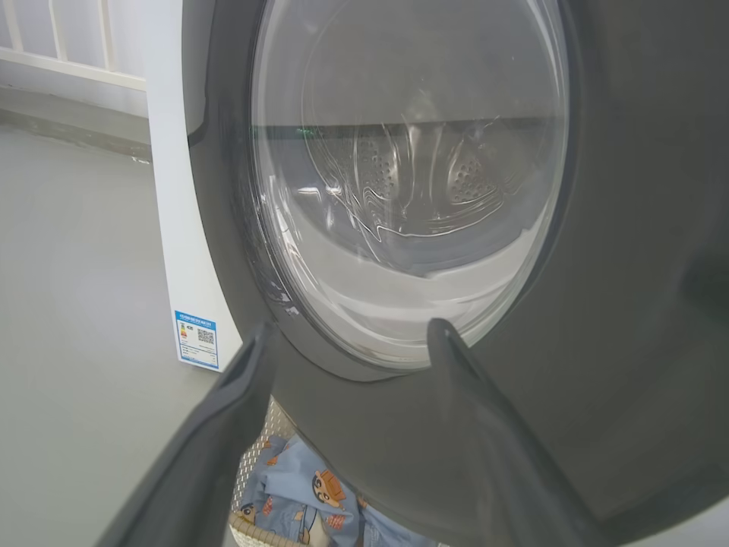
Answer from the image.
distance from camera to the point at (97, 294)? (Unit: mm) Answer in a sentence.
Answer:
The camera is separated from the point at (97, 294) by 719 millimeters.
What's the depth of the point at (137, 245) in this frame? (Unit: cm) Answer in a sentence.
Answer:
From the lens, the point at (137, 245) is about 86.9 centimeters away.
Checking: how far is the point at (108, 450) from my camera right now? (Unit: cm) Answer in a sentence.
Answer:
The depth of the point at (108, 450) is 49.7 centimeters.
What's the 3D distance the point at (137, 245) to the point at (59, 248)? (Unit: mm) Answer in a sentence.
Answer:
As the crow flies, the point at (137, 245) to the point at (59, 248) is 151 millimeters.
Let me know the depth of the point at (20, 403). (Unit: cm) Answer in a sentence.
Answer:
From the viewpoint of this photo, the point at (20, 403) is 51.8 centimeters away.
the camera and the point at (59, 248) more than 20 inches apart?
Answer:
yep
